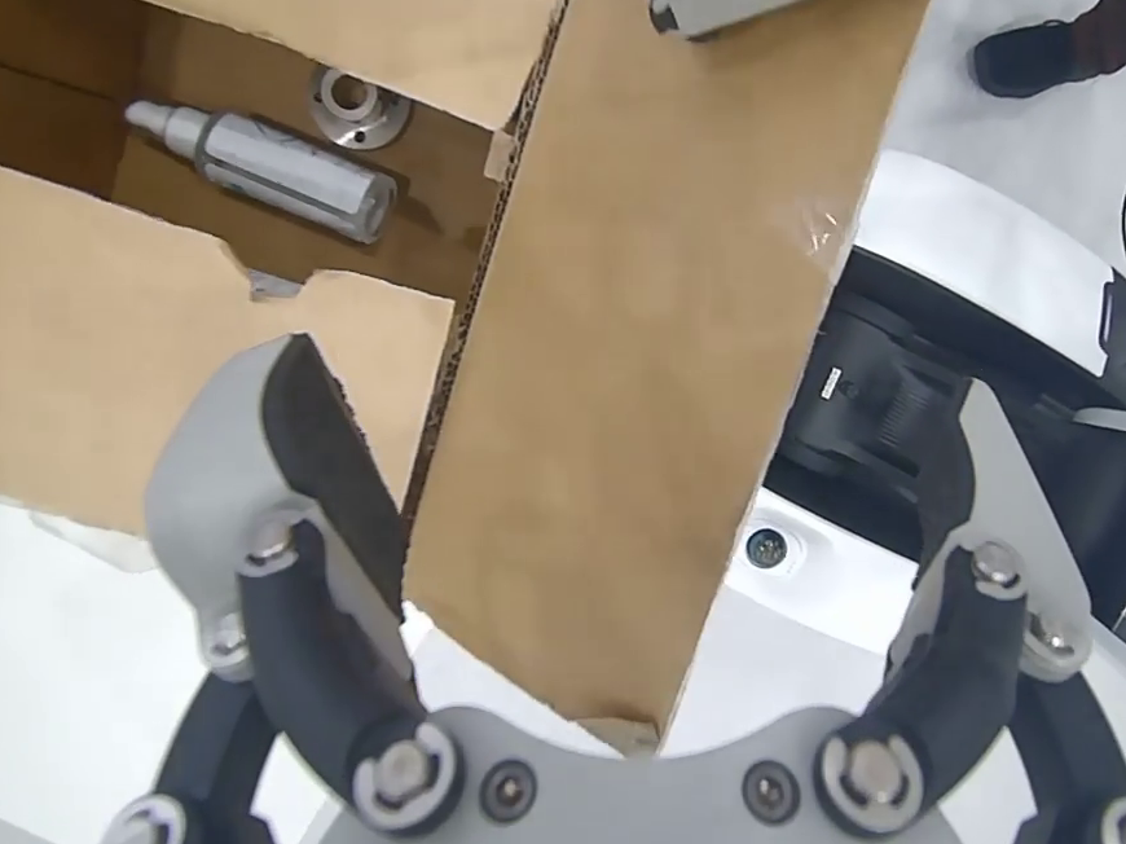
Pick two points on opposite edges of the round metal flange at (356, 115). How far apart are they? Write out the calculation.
True span: about 5.4 cm
Edge pixels: (311, 98), (401, 133)
Apparent span = sqrt((401 - 311)^2 + (133 - 98)^2) = 97 px
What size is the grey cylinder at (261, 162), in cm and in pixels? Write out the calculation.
True span: about 14.5 cm
Edge pixels: (129, 107), (386, 215)
Apparent span = sqrt((386 - 129)^2 + (215 - 107)^2) = 279 px
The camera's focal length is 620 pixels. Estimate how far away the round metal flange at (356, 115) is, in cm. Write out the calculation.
Depth = focal length * true span / apparent span = 620 * 5.4 / 97 = 34.5 cm
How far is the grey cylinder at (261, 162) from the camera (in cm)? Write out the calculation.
Depth = focal length * true span / apparent span = 620 * 14.5 / 279 = 32.2 cm
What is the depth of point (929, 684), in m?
0.07
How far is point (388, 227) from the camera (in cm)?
35.3
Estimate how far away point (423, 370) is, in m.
0.23
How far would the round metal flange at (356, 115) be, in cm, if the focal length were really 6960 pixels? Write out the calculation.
Depth = focal length * true span / apparent span = 6960 * 5.4 / 97 = 387.5 cm
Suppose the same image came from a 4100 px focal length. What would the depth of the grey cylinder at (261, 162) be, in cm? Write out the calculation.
Depth = focal length * true span / apparent span = 4100 * 14.5 / 279 = 213.1 cm
